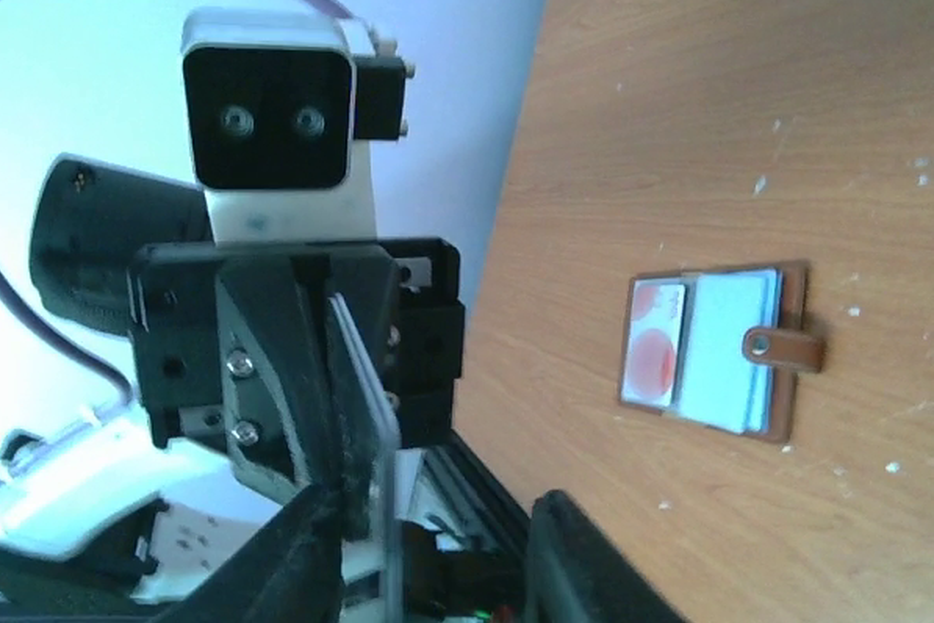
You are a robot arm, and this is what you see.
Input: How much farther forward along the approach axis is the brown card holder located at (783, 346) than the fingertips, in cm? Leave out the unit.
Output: 21.7
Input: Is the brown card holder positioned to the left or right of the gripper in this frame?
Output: right
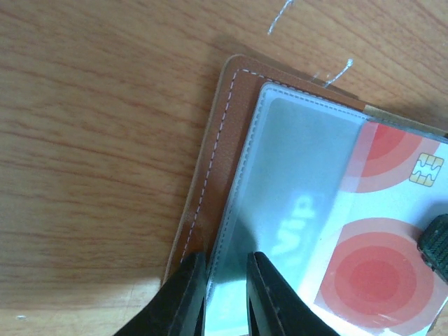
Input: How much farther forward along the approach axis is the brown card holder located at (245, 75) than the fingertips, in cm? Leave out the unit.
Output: 1.4
